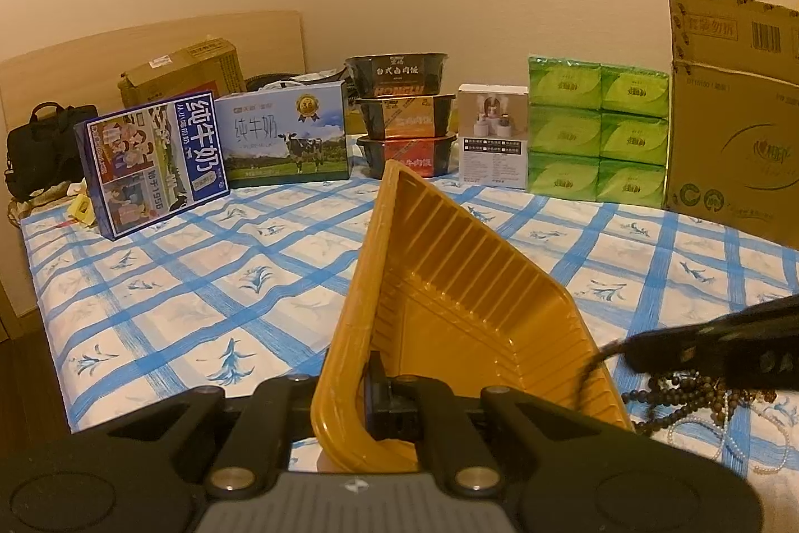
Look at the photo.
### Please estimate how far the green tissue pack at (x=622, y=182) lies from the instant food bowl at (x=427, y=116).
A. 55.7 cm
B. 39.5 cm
B

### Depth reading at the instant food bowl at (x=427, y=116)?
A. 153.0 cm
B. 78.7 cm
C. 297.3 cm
B

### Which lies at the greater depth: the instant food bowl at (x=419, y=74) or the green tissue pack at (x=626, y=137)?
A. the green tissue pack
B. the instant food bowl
B

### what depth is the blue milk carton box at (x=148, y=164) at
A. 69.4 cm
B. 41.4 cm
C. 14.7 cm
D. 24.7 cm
A

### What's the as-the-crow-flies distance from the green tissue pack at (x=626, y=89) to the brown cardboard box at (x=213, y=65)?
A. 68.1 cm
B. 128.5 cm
B

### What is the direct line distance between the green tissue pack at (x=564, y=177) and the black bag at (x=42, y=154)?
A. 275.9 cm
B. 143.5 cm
B

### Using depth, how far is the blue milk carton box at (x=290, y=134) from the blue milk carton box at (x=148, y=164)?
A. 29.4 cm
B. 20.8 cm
A

